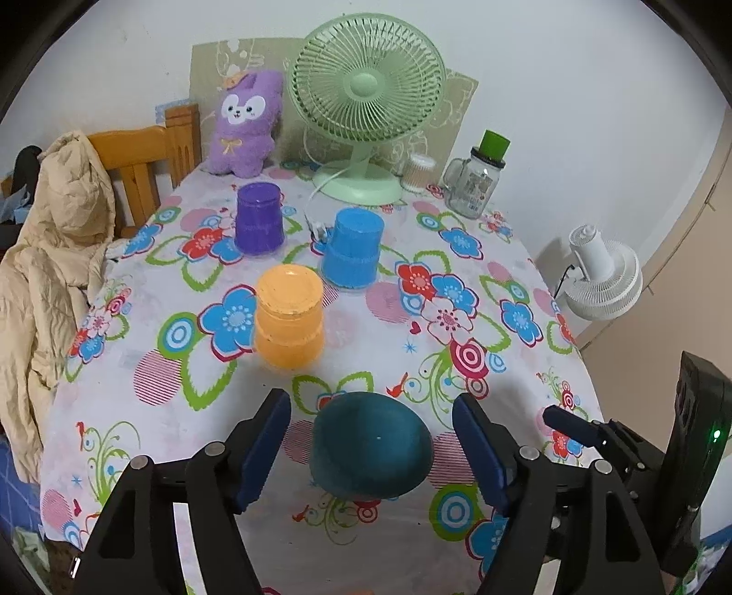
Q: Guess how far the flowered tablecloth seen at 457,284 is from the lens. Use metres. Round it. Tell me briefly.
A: Roughly 0.38 meters.
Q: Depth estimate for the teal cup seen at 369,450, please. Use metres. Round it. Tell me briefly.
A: About 0.12 meters.
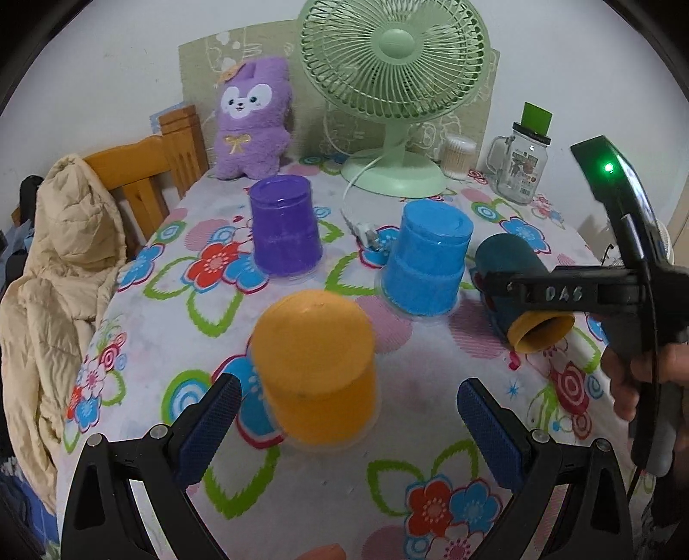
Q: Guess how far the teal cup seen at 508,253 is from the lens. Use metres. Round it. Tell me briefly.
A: Roughly 0.20 meters.
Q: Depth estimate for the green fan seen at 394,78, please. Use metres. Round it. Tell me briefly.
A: About 0.20 meters.
